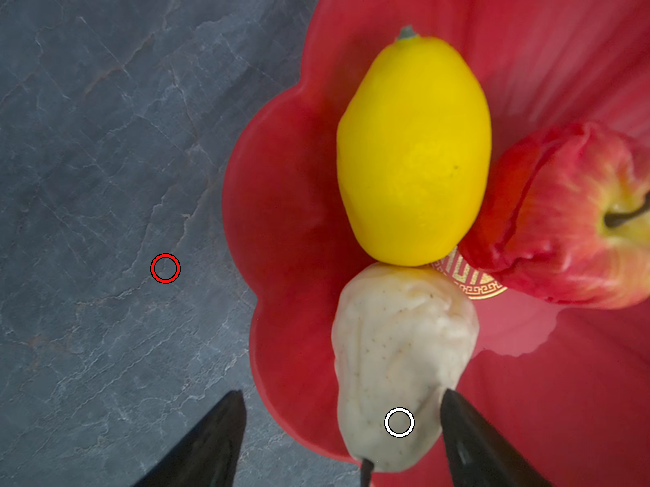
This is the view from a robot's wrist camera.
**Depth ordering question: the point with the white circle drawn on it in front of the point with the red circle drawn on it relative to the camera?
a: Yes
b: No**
a

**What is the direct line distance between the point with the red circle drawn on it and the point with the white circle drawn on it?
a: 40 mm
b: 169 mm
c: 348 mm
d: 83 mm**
b

